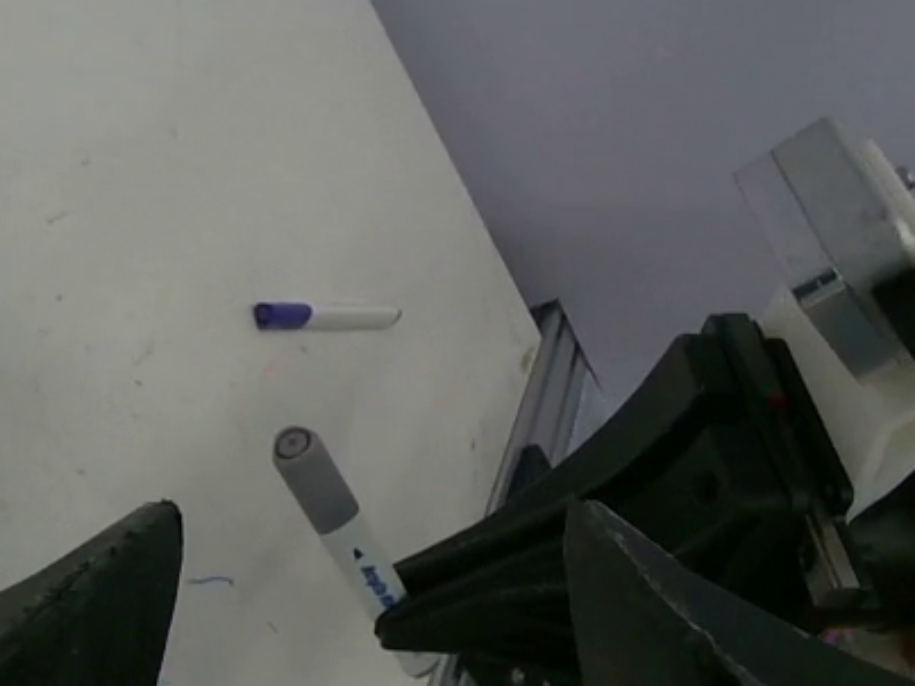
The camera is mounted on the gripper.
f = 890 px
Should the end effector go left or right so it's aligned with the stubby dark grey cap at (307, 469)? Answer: Left.
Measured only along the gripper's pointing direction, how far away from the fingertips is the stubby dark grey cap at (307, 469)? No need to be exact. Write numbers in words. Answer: Four centimetres.
